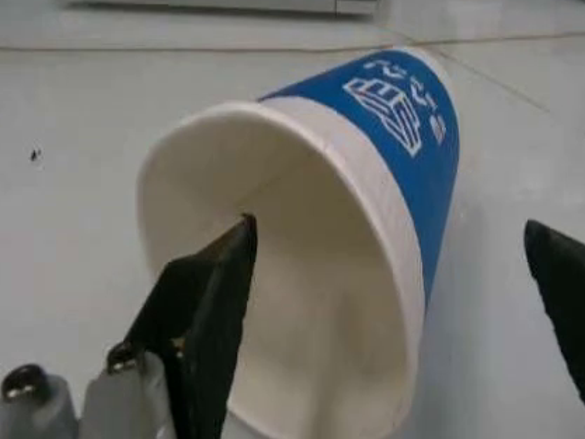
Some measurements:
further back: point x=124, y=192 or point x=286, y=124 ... Point x=124, y=192.
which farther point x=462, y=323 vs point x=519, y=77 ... Point x=519, y=77.
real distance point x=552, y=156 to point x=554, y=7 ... 204 millimeters.
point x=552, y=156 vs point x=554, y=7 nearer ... Point x=552, y=156.
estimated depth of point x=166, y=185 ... 141 millimeters.
